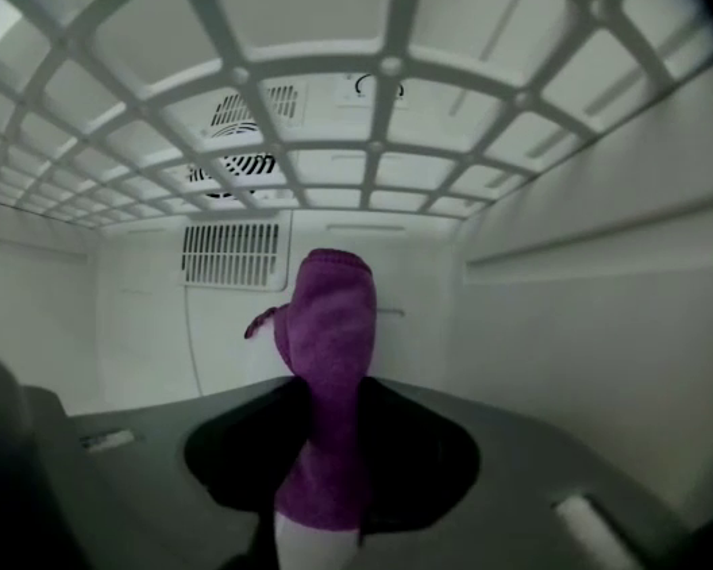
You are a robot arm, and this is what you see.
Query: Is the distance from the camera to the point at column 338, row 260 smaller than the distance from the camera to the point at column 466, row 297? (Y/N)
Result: Y
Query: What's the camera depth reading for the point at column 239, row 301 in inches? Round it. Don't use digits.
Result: five inches
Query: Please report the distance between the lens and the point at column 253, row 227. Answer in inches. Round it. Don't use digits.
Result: six inches
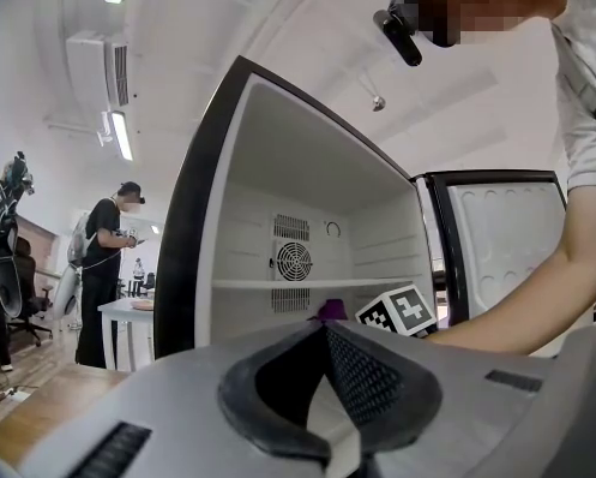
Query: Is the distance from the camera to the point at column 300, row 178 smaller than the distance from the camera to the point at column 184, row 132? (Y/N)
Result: Y
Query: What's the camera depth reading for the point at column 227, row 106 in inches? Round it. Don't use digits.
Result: five inches
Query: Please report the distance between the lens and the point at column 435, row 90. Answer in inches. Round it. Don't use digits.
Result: sixty-nine inches
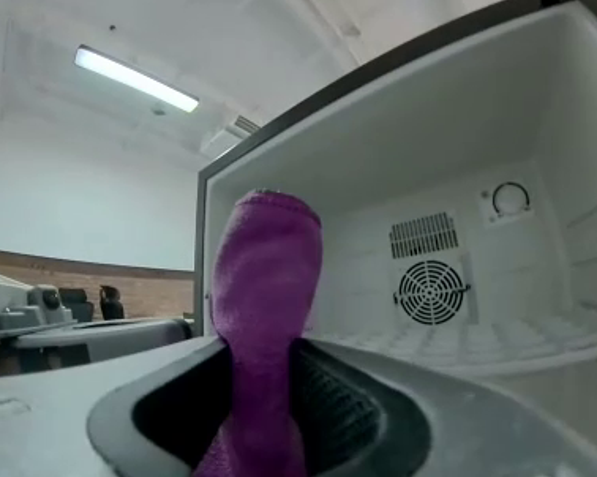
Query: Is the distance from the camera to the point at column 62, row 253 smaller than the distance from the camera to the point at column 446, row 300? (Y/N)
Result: N
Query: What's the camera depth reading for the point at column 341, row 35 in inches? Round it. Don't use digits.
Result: eighty inches
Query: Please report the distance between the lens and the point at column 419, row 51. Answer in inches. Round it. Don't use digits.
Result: five inches
